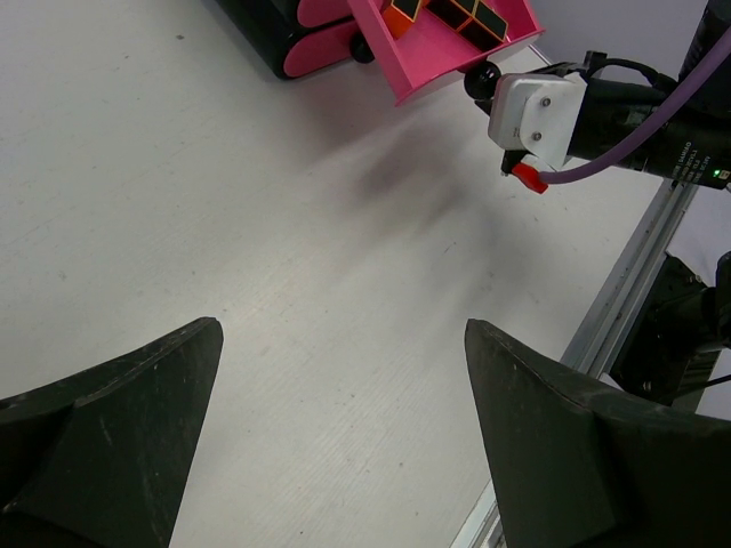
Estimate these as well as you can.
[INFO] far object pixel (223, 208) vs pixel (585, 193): pixel (585, 193)
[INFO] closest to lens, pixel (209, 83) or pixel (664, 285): pixel (209, 83)
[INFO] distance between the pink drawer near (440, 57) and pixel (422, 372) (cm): 26
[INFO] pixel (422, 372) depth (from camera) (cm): 39
